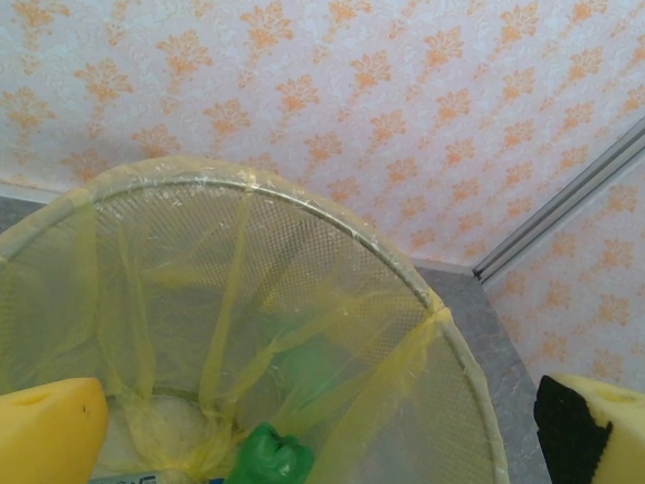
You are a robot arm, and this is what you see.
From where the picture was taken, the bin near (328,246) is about 0.309 metres away.
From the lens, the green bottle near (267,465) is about 0.349 metres away.
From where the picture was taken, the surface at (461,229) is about 0.847 metres away.
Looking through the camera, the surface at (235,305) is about 0.351 metres away.
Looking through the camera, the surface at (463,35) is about 0.536 metres away.
